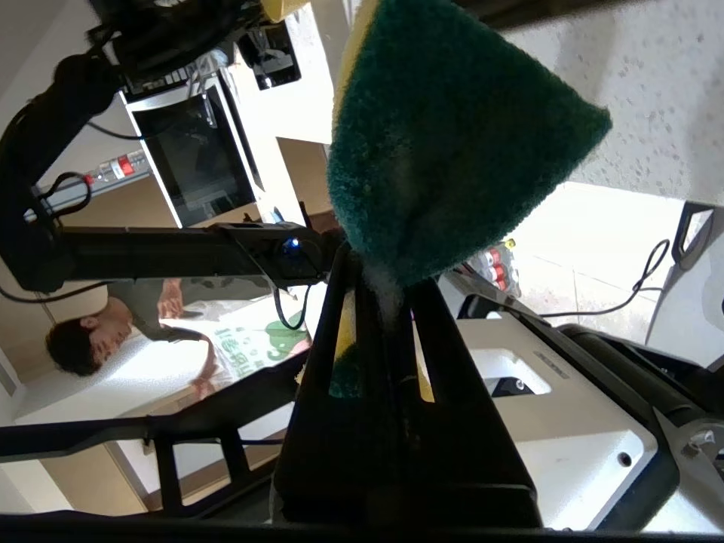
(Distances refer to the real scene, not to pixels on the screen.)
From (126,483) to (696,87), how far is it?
3976 mm

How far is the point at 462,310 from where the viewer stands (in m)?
0.557

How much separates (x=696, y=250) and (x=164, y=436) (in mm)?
996

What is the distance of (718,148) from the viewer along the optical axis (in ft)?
0.769

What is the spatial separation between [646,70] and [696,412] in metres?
0.398

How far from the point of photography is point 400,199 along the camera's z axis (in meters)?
0.095

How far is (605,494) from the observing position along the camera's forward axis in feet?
1.385

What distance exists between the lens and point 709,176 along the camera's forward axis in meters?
0.243

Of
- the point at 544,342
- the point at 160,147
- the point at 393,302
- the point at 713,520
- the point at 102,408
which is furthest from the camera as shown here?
the point at 102,408

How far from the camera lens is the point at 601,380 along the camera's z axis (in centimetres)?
46.0

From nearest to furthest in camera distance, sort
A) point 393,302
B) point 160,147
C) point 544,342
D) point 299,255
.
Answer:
1. point 393,302
2. point 544,342
3. point 299,255
4. point 160,147

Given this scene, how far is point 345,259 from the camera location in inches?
4.30

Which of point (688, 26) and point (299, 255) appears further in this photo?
point (299, 255)

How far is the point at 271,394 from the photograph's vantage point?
14.55 inches

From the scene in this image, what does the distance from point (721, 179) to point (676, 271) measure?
35.53 inches

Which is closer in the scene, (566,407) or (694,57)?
(694,57)

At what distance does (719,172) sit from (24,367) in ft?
13.246

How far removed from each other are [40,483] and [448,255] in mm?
3899

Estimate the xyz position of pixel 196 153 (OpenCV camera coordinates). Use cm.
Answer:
(-49.7, -35.5, 144.3)

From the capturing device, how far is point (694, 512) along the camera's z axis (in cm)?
36.2

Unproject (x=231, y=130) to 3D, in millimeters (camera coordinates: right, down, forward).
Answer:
(-393, -424, 1456)

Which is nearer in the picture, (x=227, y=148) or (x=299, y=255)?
(x=299, y=255)

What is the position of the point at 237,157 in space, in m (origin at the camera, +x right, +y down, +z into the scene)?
(-0.389, -0.353, 1.502)
